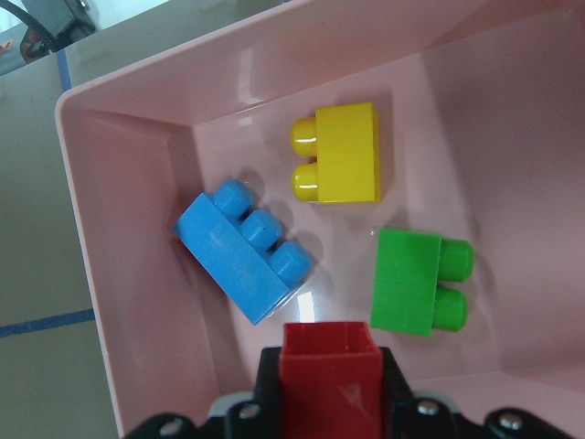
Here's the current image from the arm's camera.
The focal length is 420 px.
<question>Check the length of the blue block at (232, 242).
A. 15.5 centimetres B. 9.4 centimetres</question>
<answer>B.</answer>
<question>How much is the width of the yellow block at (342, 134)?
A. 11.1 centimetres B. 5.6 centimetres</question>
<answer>B.</answer>
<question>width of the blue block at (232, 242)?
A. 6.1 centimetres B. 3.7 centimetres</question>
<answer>A.</answer>
